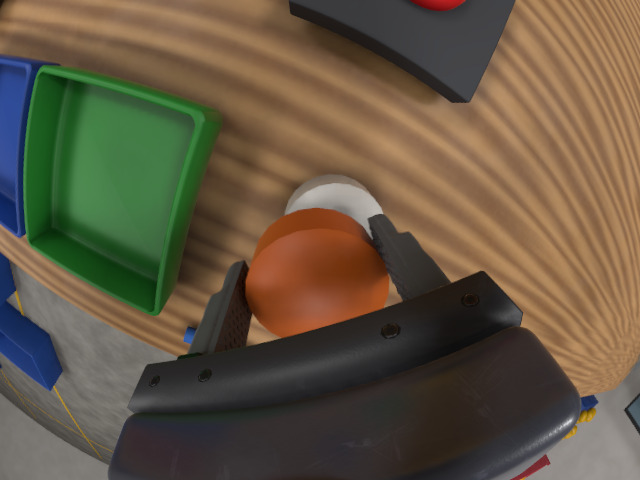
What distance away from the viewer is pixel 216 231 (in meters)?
0.212

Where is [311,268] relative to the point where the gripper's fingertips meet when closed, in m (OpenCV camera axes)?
(0.002, 0.005, -0.038)

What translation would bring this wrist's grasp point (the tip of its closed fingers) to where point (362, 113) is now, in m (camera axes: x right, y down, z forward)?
(0.036, -0.099, 0.023)

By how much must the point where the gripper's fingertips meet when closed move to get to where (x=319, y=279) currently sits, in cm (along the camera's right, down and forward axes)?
(0.6, 1.0, -3.5)

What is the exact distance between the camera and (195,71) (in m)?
0.155

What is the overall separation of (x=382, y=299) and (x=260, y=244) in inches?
2.70

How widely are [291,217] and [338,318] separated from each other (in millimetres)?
56

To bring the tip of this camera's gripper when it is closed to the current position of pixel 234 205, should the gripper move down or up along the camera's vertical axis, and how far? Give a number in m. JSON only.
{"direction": "up", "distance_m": 0.035}

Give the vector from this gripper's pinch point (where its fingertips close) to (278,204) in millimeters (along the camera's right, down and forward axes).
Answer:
(-26, -35, 50)

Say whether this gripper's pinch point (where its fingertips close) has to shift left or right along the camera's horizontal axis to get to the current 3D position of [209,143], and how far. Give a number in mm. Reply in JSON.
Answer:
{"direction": "left", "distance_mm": 67}

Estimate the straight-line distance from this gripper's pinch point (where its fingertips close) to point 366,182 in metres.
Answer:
0.081

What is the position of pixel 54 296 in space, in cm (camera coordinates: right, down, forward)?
(-175.7, 37.4, 115.1)

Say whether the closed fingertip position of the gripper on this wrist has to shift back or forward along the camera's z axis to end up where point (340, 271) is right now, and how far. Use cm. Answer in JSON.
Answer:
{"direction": "back", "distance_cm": 3.6}

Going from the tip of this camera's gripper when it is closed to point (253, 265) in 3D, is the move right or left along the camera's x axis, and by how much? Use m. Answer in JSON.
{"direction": "left", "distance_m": 0.025}

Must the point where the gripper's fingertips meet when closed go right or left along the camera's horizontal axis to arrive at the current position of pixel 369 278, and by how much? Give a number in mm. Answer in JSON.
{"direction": "right", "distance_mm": 29}

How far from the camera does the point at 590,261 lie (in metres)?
0.265

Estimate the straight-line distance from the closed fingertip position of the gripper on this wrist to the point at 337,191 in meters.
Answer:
0.045

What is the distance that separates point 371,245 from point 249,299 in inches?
2.60

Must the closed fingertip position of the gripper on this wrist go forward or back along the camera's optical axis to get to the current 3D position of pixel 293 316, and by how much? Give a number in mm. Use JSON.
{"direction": "back", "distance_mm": 26}

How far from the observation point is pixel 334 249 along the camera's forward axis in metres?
0.118
